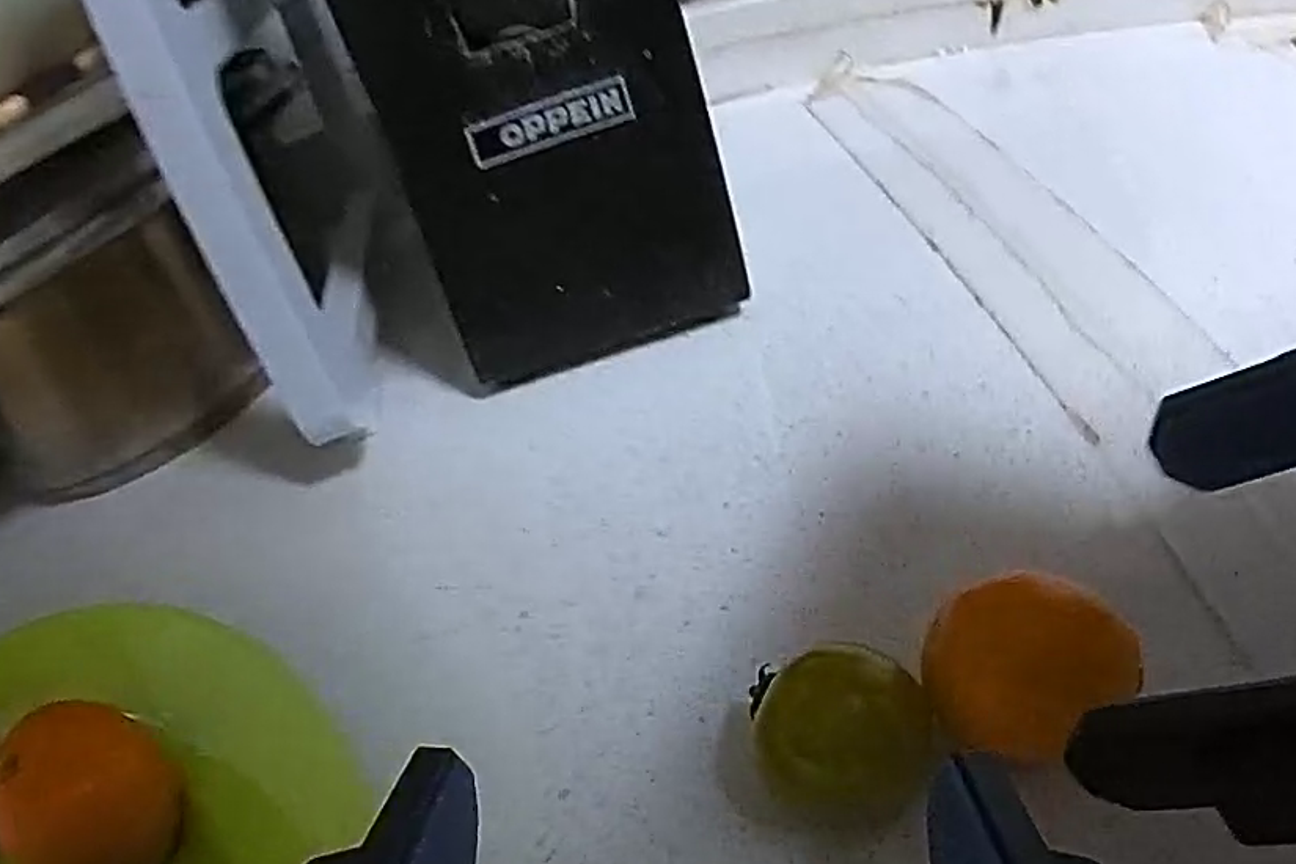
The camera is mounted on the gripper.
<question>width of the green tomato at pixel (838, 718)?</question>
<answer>Approx. 0.028 m</answer>
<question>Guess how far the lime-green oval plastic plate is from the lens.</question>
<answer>Approx. 0.160 m</answer>
